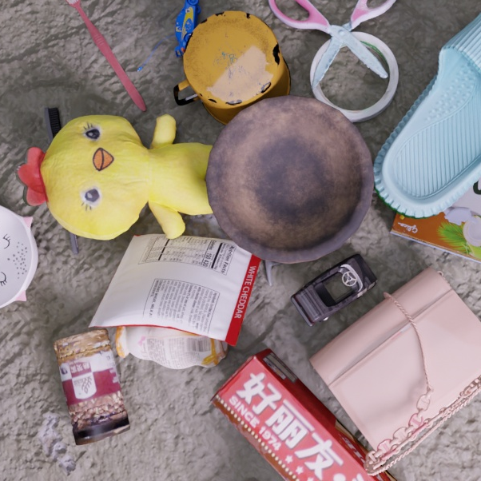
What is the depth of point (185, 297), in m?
0.706
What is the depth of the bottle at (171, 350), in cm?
73.8
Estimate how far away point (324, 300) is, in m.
0.709
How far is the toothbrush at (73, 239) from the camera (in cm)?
79.8
